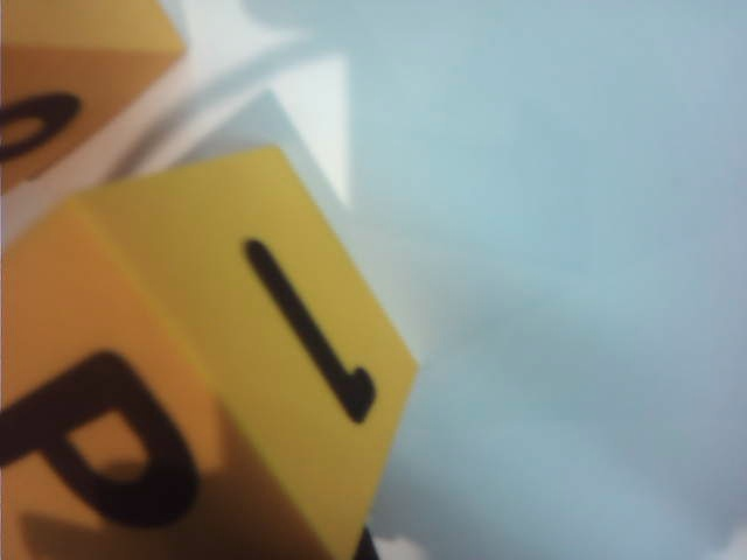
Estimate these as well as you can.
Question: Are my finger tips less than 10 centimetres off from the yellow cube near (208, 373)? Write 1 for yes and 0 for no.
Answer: 1

